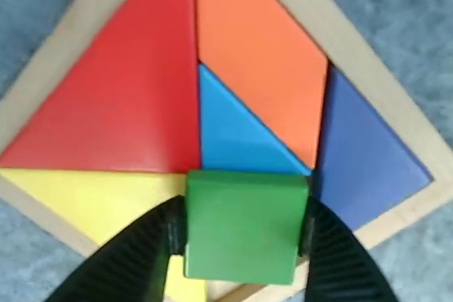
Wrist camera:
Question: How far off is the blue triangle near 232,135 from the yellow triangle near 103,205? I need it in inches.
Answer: About 2.1 in.

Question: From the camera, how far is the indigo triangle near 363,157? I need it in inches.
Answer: About 4.5 in.

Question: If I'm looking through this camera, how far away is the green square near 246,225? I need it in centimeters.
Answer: About 11.3 cm.

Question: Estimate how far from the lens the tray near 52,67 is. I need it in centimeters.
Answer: About 10.7 cm.

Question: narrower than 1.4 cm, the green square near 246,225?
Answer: Nope.

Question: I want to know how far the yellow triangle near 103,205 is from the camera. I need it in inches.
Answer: About 5.0 in.

